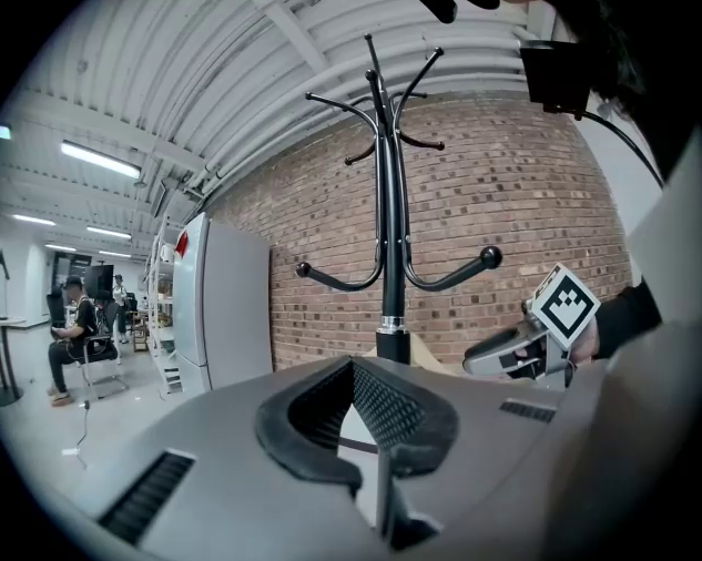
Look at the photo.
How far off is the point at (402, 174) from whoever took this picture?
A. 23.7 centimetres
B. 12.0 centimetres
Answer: A.
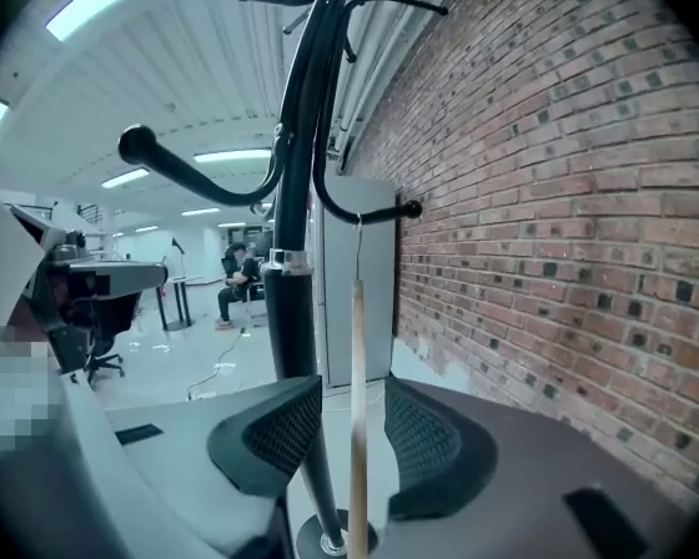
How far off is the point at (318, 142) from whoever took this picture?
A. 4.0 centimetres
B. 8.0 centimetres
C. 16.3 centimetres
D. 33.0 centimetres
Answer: C.
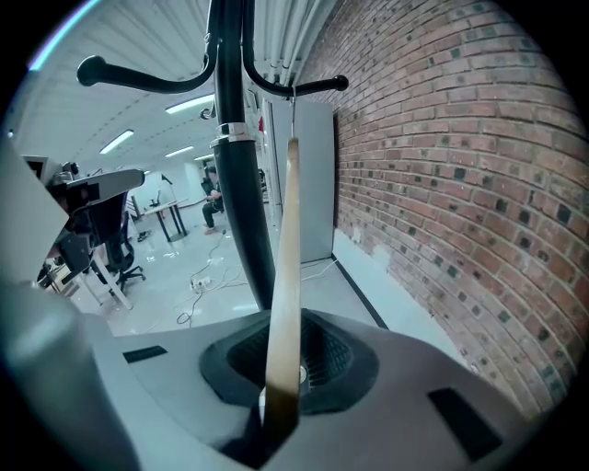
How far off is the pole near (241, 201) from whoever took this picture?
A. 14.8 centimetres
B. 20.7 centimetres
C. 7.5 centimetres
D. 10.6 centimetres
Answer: A.
